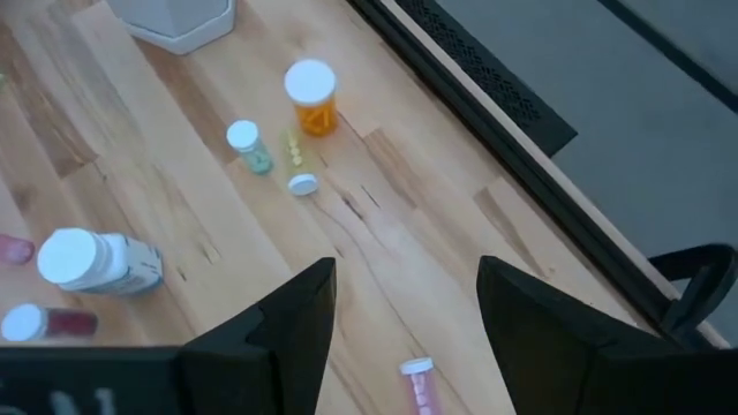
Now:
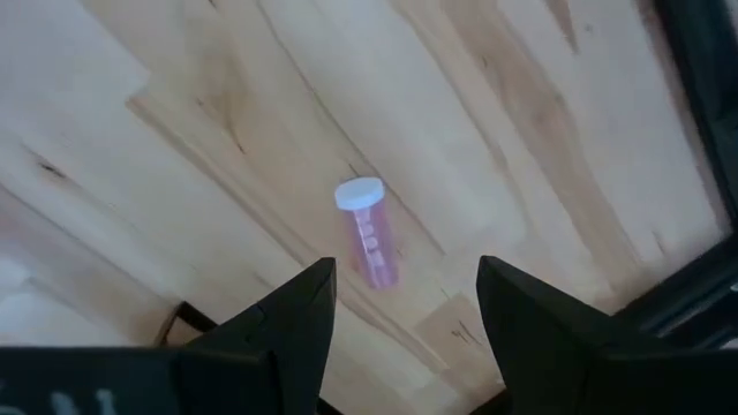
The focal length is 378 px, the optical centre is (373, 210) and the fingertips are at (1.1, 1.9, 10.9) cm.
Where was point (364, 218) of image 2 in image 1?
[419, 381]
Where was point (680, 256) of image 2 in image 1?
out of view
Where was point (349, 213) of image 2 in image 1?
[409, 377]
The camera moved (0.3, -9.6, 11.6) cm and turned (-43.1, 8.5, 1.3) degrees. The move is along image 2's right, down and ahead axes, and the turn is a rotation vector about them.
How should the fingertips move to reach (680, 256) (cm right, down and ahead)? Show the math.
Match in image 1: out of view, so can't triangulate
Depth ≈ 27.2 cm
Right of the camera ≈ 22.5 cm
Down from the camera ≈ 3.4 cm
Offset = (right, down, depth) - fingertips = (22.5, 3.4, 27.2) - (1.1, 1.9, 10.9) = (21.4, 1.5, 16.3) cm
Would closing now pinch that exact spot? no
